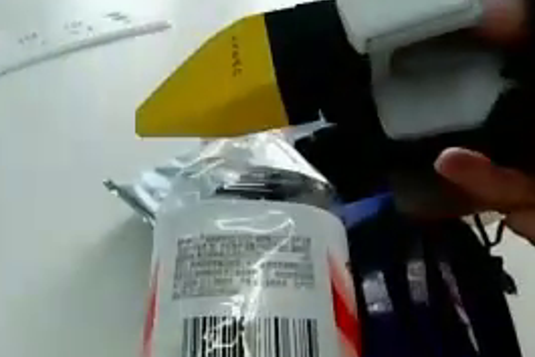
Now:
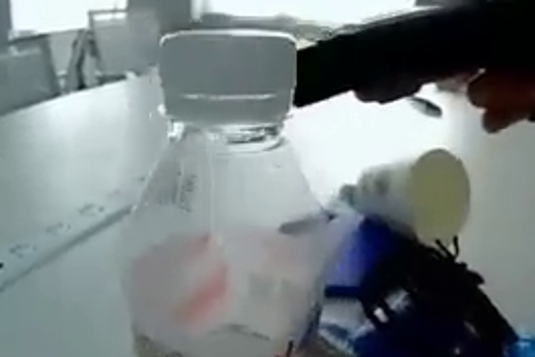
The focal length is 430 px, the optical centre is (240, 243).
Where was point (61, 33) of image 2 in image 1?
out of view
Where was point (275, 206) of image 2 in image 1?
moved
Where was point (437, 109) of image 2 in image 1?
hidden
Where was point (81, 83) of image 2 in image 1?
out of view
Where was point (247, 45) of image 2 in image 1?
moved
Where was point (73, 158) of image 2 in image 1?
out of view
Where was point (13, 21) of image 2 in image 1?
out of view
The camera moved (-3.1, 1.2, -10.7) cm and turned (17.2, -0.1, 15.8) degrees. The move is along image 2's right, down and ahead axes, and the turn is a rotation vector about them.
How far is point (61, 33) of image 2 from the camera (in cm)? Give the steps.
Same point in image 1: out of view, so can't triangulate
Estimated depth ≈ 320.1 cm
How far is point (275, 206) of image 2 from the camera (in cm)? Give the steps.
Same point in image 1: it moved, so can't triangulate
Estimated depth ≈ 9.9 cm
